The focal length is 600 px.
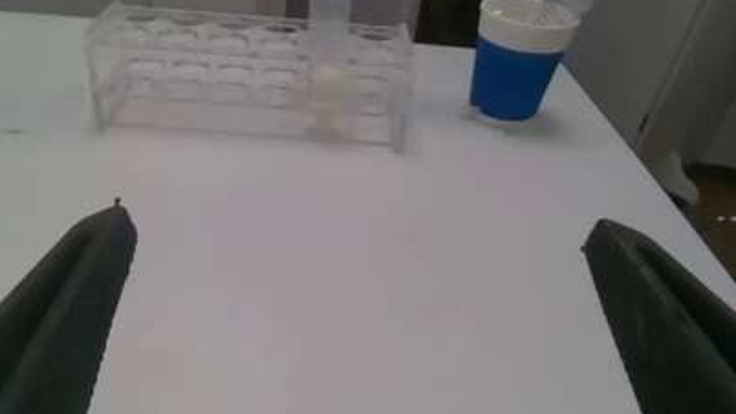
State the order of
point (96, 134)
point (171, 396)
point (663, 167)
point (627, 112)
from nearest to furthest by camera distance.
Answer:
1. point (171, 396)
2. point (96, 134)
3. point (627, 112)
4. point (663, 167)

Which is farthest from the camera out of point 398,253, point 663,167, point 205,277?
point 663,167

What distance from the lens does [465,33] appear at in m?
2.707

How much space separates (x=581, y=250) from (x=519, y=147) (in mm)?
131

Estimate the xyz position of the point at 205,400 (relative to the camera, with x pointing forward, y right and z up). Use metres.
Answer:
(0.257, -0.073, -0.088)

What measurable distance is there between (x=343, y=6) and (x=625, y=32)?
1.311 metres

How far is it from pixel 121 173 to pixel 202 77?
0.104m

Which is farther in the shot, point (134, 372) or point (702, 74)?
point (702, 74)

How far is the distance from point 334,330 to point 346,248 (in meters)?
0.071

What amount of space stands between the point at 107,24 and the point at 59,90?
0.306ft

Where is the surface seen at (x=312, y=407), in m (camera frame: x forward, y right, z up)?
(0.263, -0.026, -0.091)

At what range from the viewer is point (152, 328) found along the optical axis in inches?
11.36

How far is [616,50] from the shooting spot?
1.566m

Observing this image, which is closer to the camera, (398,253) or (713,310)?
(713,310)

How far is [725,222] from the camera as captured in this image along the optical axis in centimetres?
173.7

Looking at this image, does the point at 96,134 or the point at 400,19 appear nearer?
the point at 96,134

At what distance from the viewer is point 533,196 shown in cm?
44.0

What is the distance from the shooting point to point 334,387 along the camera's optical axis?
27.4 centimetres

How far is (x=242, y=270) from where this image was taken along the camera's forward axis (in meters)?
0.333

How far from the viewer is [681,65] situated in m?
1.542

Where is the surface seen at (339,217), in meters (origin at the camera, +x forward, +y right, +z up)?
(0.389, -0.019, -0.007)

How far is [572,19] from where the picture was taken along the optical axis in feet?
1.620

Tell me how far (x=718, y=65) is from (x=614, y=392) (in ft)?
5.358
